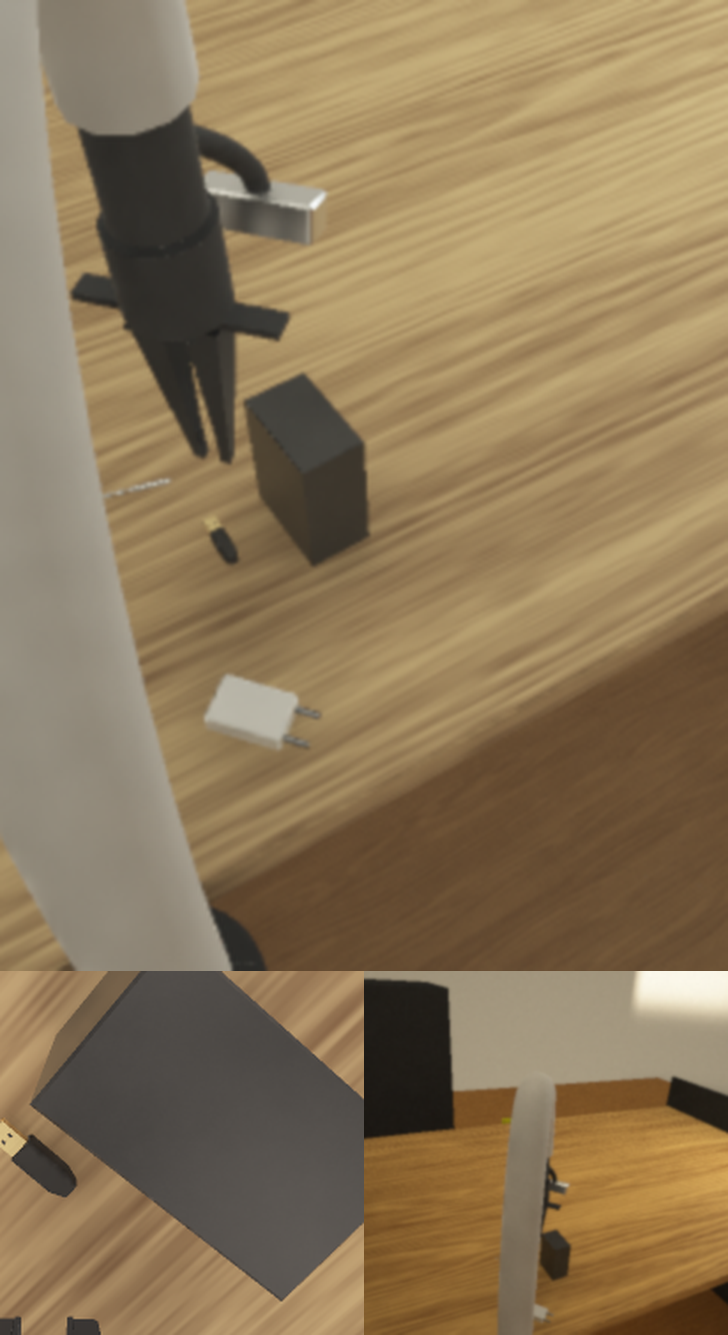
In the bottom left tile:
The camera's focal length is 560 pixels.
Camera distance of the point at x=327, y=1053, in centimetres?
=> 21 centimetres
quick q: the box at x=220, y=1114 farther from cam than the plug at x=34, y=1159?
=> nope
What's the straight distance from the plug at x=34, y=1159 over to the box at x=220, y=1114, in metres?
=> 0.10 metres
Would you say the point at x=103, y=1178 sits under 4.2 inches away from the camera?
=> nope
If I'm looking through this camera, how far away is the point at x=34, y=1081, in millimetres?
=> 201 millimetres
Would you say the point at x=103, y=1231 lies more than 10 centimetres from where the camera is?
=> yep
